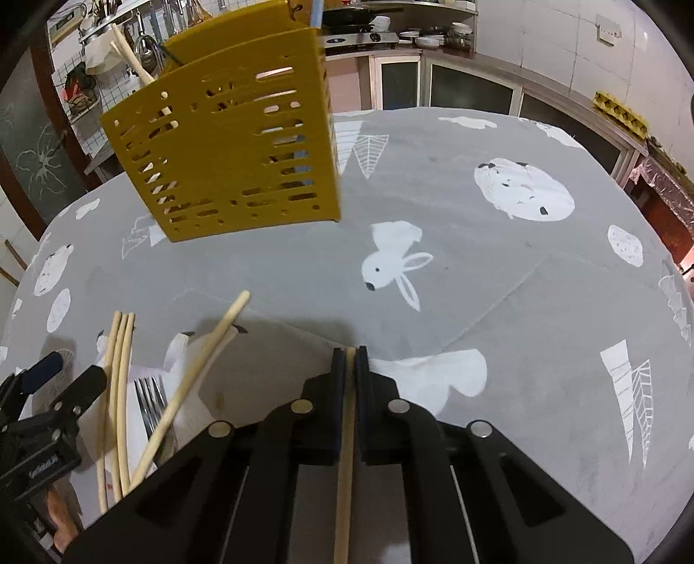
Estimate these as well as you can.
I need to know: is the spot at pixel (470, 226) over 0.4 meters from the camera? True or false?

false

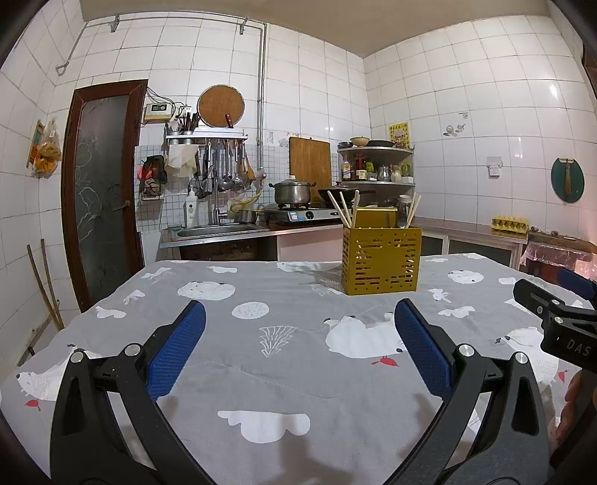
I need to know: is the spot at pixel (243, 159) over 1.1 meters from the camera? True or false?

true

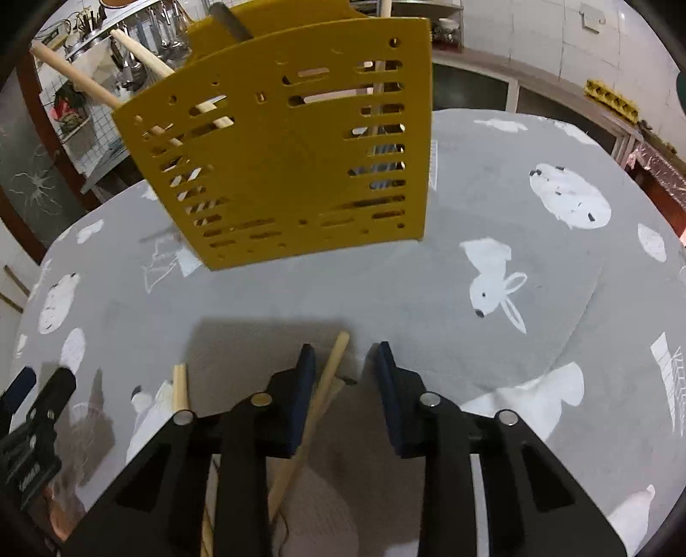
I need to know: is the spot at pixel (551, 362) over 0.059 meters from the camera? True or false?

true

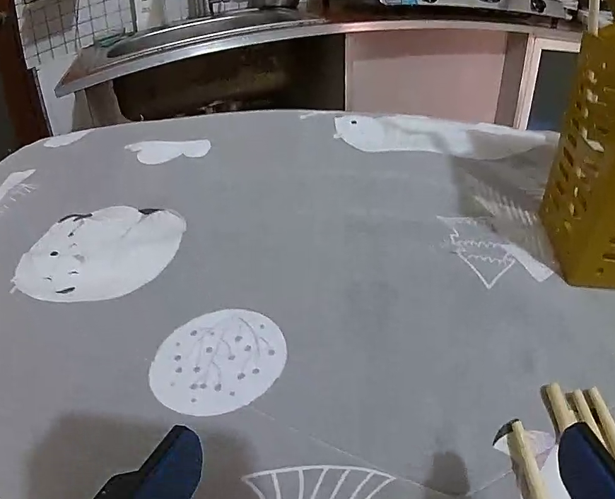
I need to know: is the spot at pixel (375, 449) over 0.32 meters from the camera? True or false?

false

